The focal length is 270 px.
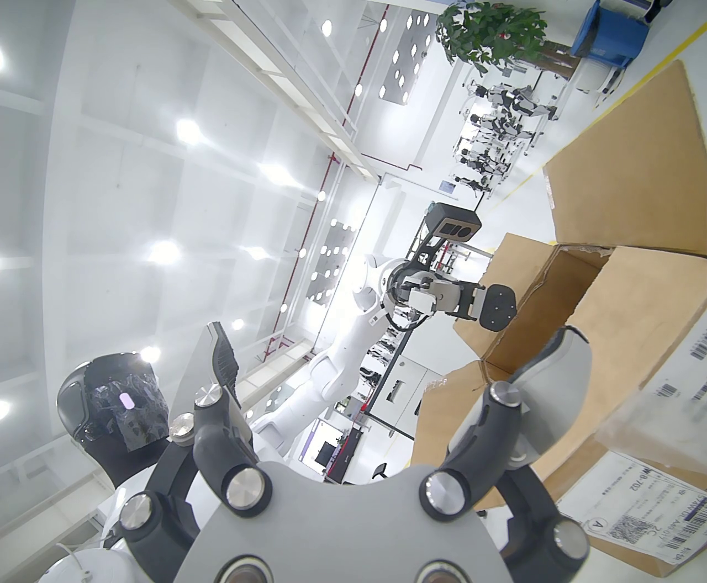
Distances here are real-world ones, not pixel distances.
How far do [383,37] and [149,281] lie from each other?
5.733 metres

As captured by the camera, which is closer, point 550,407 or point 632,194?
point 550,407

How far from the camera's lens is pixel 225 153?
3.702 m

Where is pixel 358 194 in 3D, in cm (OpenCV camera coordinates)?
(19.9, -215.8, 596.5)

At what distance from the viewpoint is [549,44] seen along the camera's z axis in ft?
8.075

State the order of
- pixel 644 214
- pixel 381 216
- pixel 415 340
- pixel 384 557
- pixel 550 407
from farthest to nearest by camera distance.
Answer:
pixel 381 216 → pixel 415 340 → pixel 644 214 → pixel 550 407 → pixel 384 557

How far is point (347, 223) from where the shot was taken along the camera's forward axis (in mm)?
6222

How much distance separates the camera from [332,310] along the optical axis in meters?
6.691

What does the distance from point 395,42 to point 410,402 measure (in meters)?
6.267

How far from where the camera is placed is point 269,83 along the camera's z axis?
3625 millimetres

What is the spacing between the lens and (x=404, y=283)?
37.8 cm

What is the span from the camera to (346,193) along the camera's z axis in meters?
6.063

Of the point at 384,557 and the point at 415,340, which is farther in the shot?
the point at 415,340

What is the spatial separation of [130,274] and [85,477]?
117.62 inches

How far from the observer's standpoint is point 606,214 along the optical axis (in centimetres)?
25.0

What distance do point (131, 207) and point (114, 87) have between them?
48.13 inches

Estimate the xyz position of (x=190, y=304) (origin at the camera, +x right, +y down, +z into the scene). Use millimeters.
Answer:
(-2461, 190, 4141)

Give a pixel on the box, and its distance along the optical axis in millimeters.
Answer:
[607, 309], 214 millimeters
